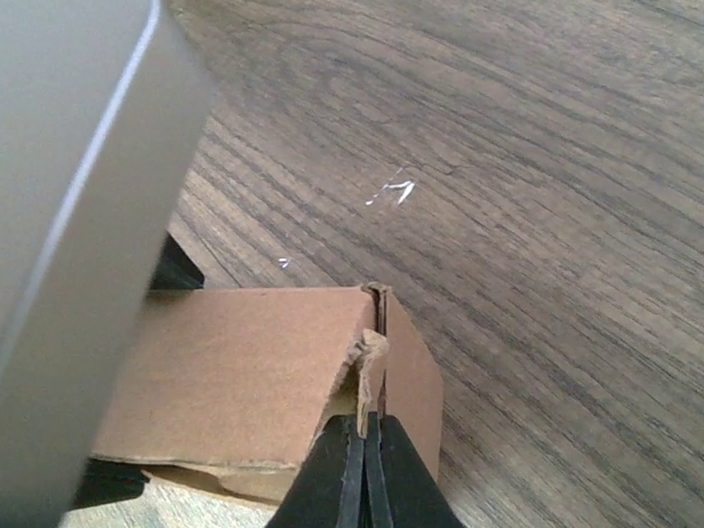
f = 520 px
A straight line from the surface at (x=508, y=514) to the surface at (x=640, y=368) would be 0.067 m long.
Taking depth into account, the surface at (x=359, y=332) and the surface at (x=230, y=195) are 0.177 m apart.
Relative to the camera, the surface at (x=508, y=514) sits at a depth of 0.172 m.
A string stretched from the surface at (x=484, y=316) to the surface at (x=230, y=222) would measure 0.131 m.
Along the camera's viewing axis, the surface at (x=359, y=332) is 0.106 m out.
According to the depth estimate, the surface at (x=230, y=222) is 0.257 m from the camera.
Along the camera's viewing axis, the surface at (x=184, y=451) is 0.088 m out.
